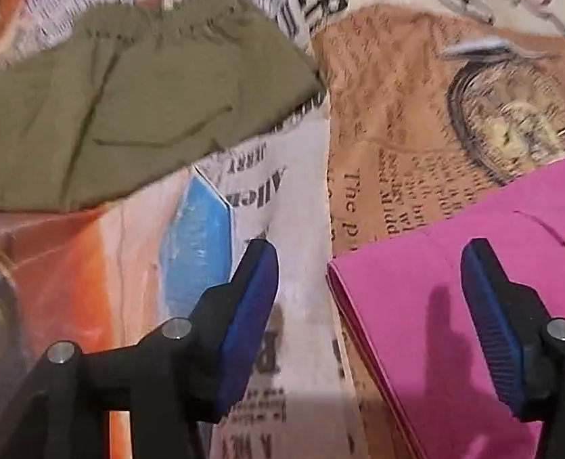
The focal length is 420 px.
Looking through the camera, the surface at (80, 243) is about 26.3 cm away.
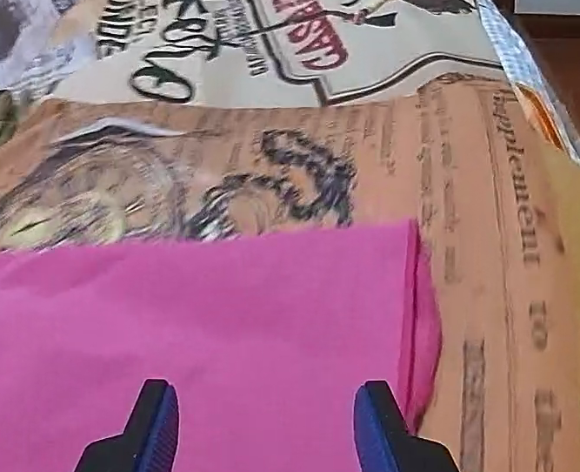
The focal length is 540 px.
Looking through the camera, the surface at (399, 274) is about 22.0 cm away.
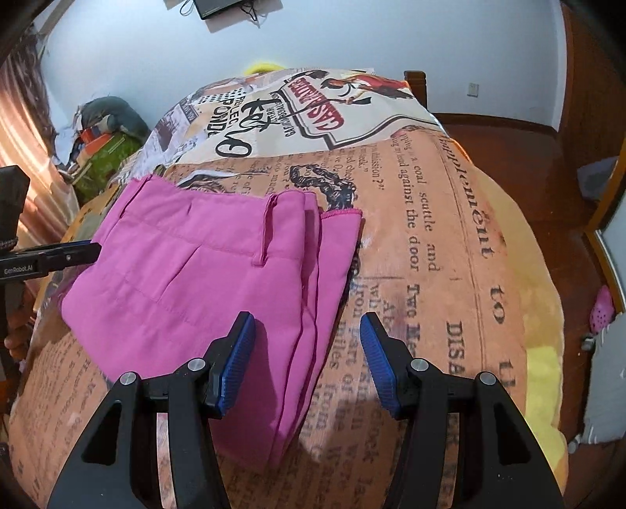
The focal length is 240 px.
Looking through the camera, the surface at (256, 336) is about 11.2 cm away.
